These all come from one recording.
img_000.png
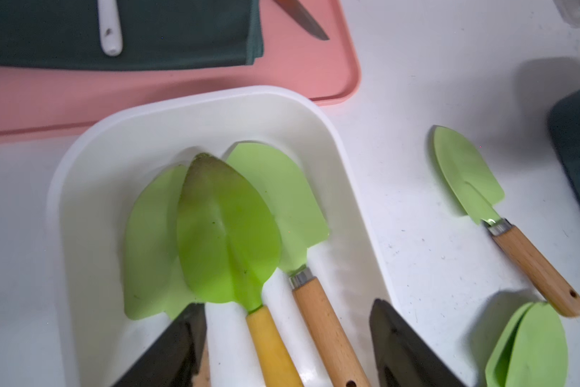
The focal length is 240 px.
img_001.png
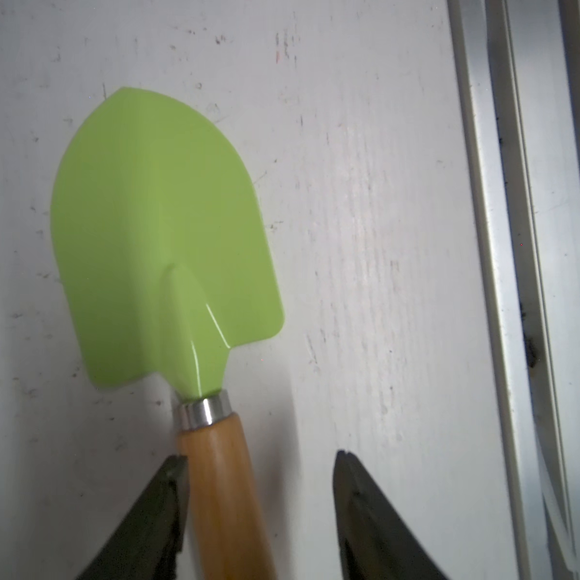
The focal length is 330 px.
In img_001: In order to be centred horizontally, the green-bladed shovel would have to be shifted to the right.
